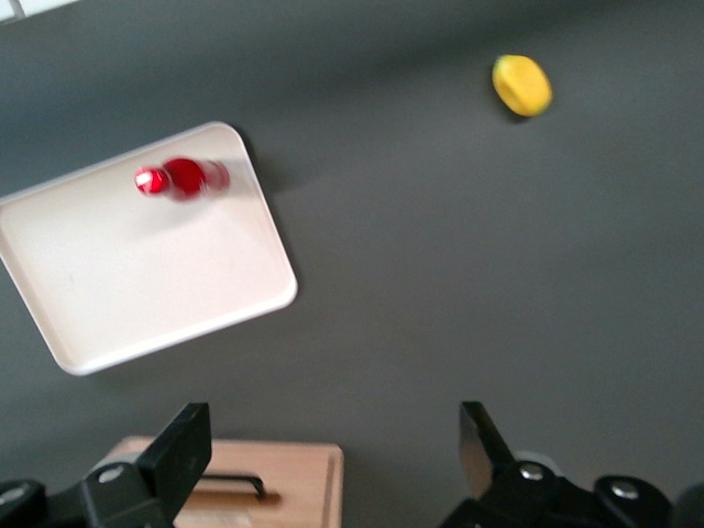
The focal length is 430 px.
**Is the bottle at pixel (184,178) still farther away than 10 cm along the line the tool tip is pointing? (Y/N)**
Y

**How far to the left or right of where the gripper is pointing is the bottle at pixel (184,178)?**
The side-to-side move that centers the gripper on the bottle at pixel (184,178) is 16.8 cm to the left.

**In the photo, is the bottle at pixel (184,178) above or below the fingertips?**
The bottle at pixel (184,178) appears above the fingertips in the photo.

